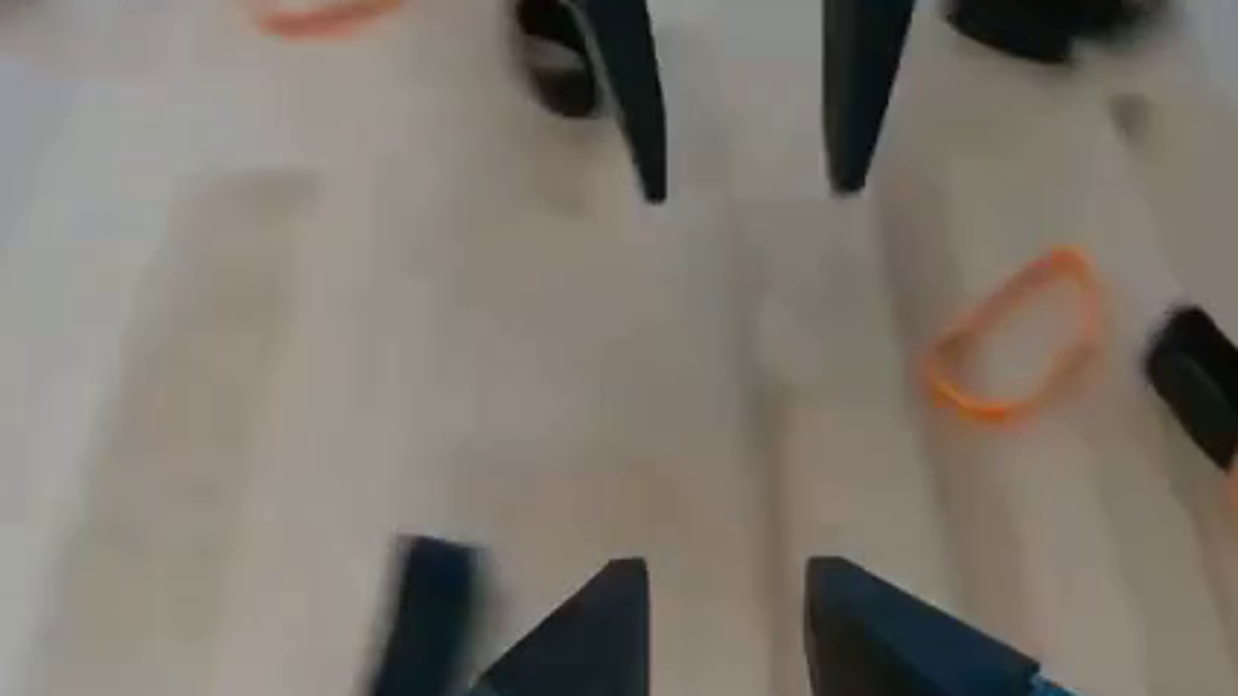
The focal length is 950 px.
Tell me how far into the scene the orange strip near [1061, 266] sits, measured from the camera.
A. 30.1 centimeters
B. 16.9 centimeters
A
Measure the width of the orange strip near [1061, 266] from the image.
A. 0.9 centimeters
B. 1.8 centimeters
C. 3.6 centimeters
C
